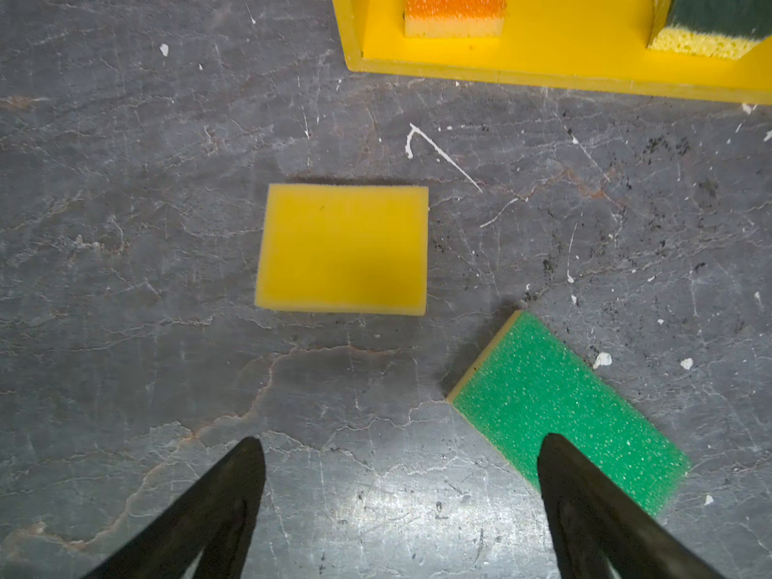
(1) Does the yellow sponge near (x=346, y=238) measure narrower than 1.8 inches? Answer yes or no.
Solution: no
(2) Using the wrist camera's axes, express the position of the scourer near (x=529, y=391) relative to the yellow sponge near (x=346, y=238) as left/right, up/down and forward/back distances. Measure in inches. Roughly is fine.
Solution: 4 inches right / 3 inches down / 0 inches back
